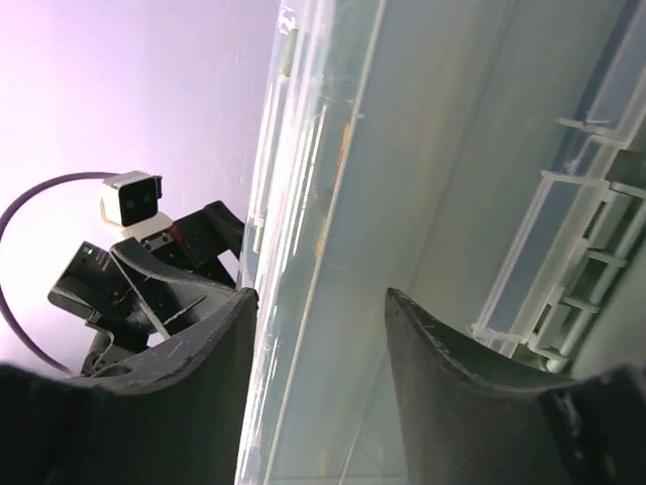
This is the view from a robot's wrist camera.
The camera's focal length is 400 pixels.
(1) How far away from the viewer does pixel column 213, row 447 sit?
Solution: 0.084 meters.
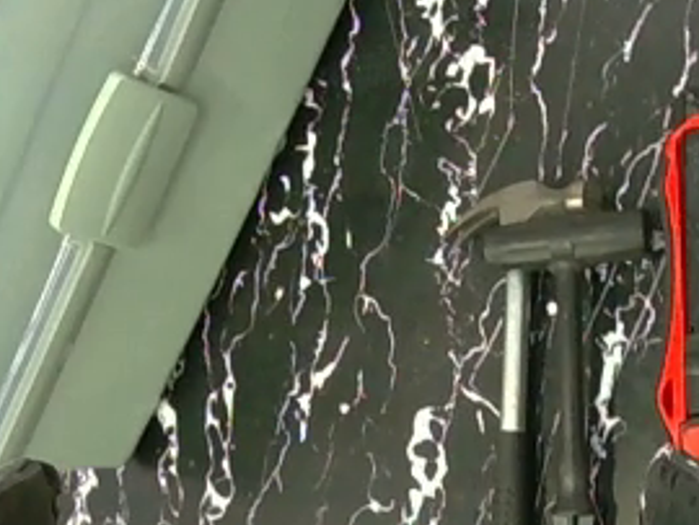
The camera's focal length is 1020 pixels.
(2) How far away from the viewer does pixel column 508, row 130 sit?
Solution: 0.514 meters.
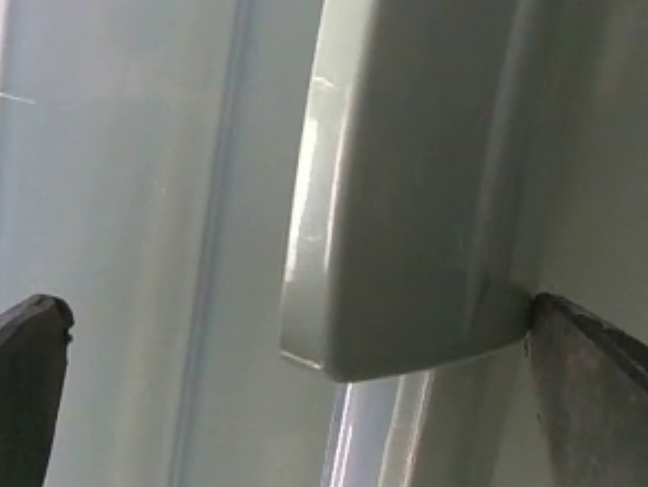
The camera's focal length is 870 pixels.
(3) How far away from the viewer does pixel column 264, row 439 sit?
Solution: 0.166 meters.
